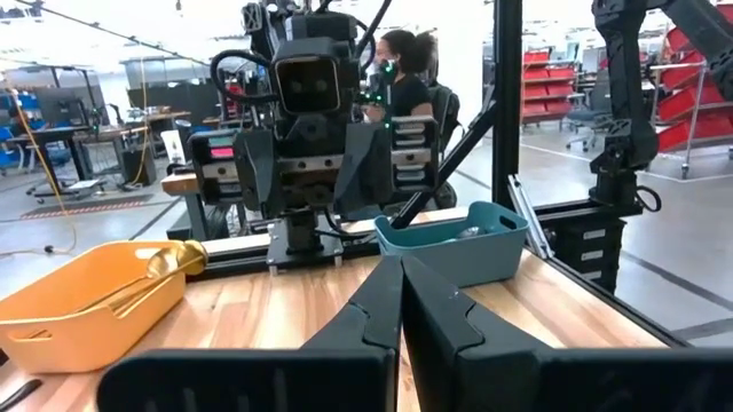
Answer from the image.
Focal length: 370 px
Distance of the spot at (33,262) from the lens? (Unit: meters)
2.96
i need the depth for the spot at (652,55)
(Unit: meters)
3.78
Depth of the spot at (267,187) from the viewer? (Unit: meters)
0.23
How much farther off is the spot at (577,31) than the spot at (498,112)? (Unit: meters)
4.44
From where this photo was taken, how far away is the spot at (117,125)? (Unit: meters)
4.62
